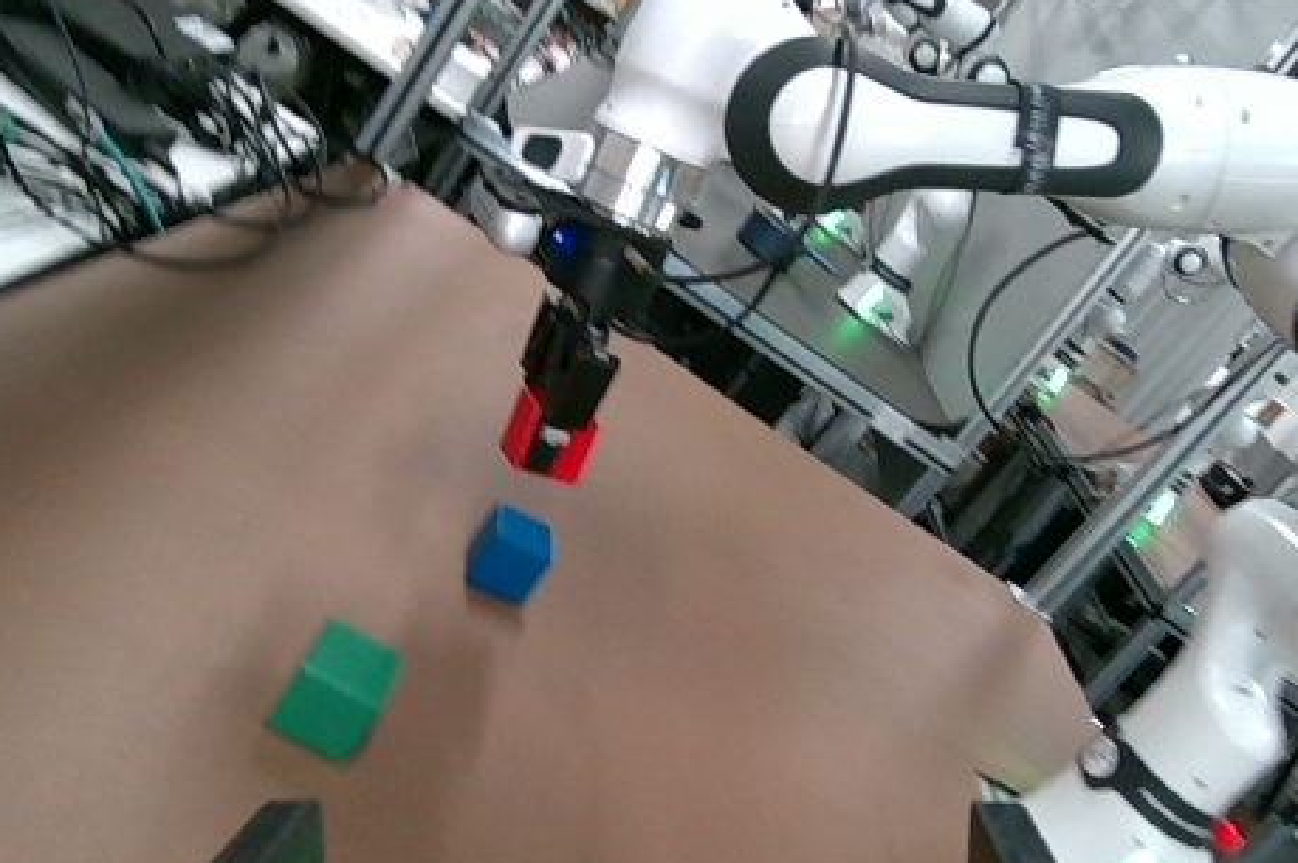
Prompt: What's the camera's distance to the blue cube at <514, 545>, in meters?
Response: 0.826 meters.

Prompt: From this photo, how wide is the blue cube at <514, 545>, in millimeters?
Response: 58 millimeters.

